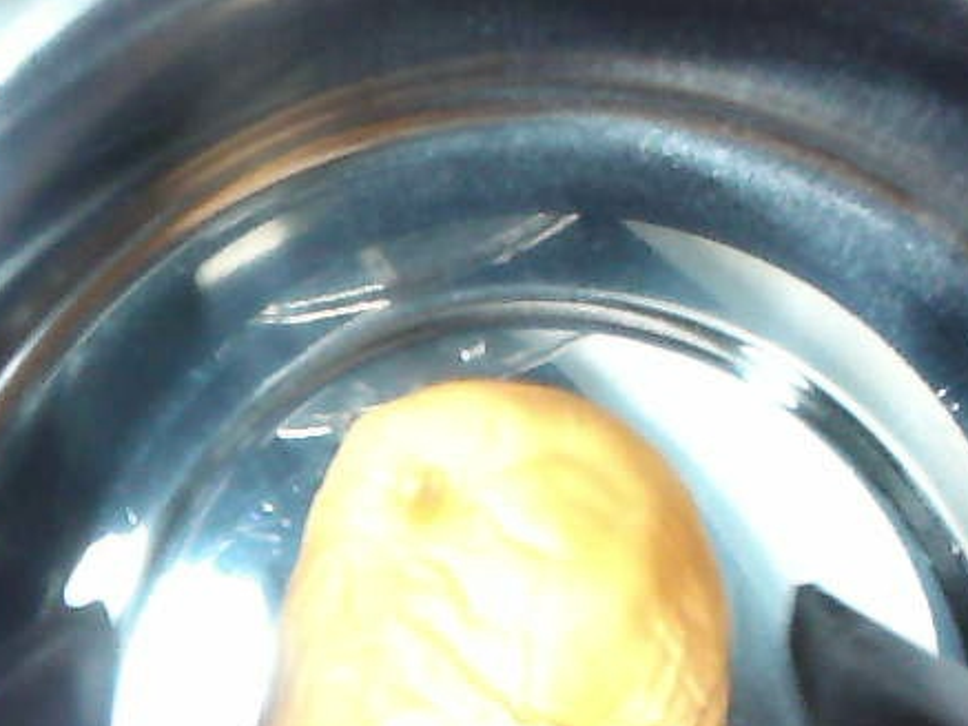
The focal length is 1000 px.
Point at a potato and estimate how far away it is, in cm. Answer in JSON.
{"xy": [492, 724], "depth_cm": 9.3}
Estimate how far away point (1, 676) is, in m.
0.089
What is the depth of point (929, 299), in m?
0.143
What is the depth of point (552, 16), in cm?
12.7
